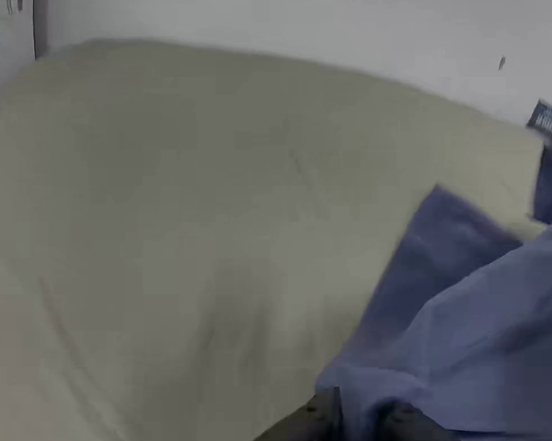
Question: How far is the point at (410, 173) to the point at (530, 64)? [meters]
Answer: 0.893 meters

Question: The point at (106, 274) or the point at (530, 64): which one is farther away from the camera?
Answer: the point at (530, 64)

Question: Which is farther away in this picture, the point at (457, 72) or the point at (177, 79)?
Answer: the point at (457, 72)

